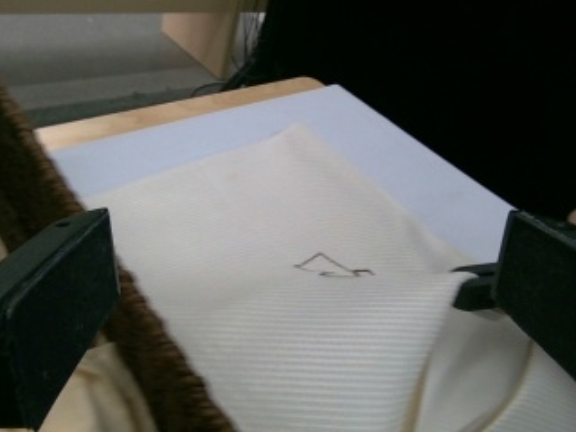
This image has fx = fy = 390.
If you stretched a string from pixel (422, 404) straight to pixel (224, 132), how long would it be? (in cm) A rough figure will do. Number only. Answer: 33
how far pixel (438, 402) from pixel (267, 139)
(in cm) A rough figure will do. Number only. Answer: 31
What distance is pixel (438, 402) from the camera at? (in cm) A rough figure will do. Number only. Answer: 28
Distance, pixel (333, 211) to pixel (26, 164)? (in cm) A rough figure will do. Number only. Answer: 27
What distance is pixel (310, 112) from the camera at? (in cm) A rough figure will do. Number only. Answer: 54
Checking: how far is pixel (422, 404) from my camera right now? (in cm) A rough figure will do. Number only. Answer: 28
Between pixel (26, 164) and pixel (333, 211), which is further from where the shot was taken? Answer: pixel (333, 211)
